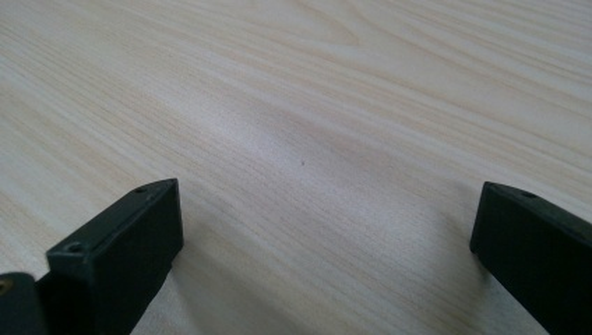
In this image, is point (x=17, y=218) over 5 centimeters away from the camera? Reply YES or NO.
YES
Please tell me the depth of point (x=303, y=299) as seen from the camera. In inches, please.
The range from the camera to point (x=303, y=299) is 3.6 inches.
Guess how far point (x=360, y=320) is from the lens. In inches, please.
Point (x=360, y=320) appears at a camera distance of 3.5 inches.
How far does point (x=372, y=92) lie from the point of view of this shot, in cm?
Point (x=372, y=92) is at a depth of 12.6 centimeters.
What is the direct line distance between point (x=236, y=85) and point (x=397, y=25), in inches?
The estimated distance from point (x=397, y=25) to point (x=236, y=85) is 3.2 inches.
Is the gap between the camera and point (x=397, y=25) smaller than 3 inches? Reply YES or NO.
NO
